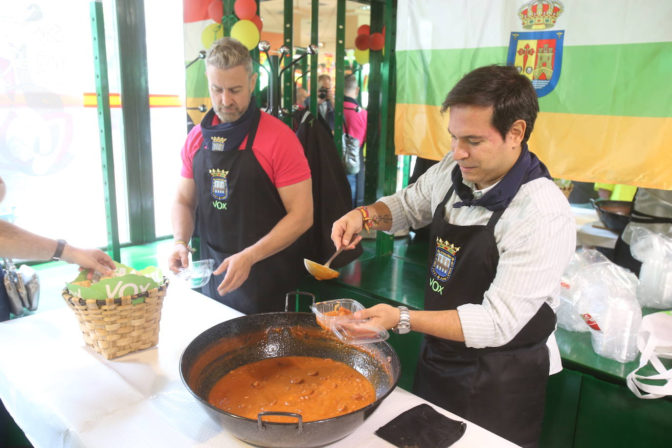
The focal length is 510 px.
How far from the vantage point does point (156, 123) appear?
4625mm

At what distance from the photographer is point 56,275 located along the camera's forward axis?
3.60 metres

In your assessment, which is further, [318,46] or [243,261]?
[318,46]

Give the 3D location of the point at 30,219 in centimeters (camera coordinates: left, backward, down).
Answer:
(212, -351, -3)

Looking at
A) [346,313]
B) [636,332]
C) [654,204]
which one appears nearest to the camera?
[346,313]

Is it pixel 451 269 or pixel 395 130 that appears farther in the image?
pixel 395 130

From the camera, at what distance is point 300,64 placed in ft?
12.1

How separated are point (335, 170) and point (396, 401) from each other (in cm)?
161

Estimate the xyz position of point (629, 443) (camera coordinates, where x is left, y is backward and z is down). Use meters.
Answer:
(-1.11, -1.92, 0.83)

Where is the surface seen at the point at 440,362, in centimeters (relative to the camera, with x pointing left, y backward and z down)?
(-36, -172, 47)

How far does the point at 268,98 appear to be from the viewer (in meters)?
3.34

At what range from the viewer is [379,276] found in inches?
125

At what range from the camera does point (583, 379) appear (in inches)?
79.5

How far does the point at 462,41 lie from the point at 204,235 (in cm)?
183

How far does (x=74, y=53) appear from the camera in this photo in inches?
140

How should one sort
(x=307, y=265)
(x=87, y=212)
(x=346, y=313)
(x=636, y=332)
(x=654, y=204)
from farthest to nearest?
(x=87, y=212) > (x=654, y=204) > (x=636, y=332) > (x=307, y=265) > (x=346, y=313)

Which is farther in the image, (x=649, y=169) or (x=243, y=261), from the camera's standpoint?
(x=649, y=169)

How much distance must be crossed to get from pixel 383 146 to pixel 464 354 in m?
2.00

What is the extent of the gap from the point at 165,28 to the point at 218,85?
8.94 ft

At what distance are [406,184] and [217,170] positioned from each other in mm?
2866

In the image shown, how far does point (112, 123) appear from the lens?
4.40 meters

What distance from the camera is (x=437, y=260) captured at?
5.52ft

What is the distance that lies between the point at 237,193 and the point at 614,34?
191 cm
